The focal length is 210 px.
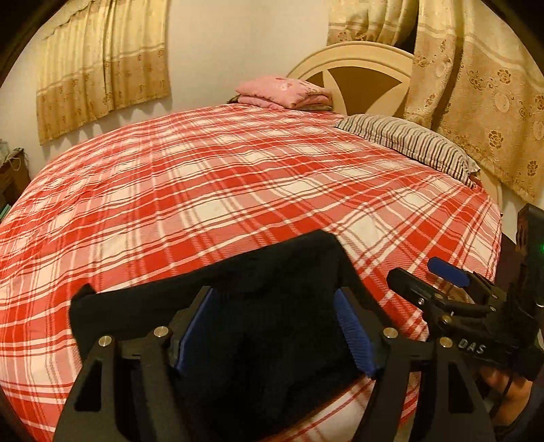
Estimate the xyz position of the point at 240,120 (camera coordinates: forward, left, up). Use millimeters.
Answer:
(811, 149, 497)

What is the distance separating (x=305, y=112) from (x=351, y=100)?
0.364 m

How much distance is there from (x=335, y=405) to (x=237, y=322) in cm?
12.2

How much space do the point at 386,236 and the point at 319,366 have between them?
0.198 meters

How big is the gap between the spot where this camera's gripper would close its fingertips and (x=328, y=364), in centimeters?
9.3

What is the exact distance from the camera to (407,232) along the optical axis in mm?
265

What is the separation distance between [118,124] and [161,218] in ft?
6.885

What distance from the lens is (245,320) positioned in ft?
0.571

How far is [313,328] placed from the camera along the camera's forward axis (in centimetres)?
17.4

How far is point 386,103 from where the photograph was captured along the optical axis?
33.72 inches

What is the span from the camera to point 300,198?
34.8 centimetres

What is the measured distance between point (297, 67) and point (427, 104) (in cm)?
114.2

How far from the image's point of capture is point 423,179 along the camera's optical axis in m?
0.410

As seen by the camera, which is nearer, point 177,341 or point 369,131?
point 177,341

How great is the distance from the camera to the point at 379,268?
0.229 m

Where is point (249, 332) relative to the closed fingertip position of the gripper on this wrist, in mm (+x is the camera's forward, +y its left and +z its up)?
(37, 22, -51)

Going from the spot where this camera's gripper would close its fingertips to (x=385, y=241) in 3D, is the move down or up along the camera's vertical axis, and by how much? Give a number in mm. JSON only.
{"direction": "up", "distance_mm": 25}

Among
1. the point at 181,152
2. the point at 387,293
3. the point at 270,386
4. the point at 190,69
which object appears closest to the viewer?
the point at 270,386

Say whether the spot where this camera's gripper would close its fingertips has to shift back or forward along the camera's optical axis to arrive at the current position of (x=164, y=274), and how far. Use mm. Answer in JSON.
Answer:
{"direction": "forward", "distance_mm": 86}

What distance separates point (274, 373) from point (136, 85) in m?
2.295

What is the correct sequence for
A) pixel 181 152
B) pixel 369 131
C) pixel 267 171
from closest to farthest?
pixel 267 171 < pixel 181 152 < pixel 369 131

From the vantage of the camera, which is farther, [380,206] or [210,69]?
[210,69]

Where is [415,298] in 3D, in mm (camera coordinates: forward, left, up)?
(121, -102, -46)

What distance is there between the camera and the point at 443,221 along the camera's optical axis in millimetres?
273

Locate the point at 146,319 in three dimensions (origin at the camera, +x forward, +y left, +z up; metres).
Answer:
(0.158, 0.120, -0.080)

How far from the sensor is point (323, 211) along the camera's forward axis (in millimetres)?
320

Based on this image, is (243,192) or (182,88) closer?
(243,192)
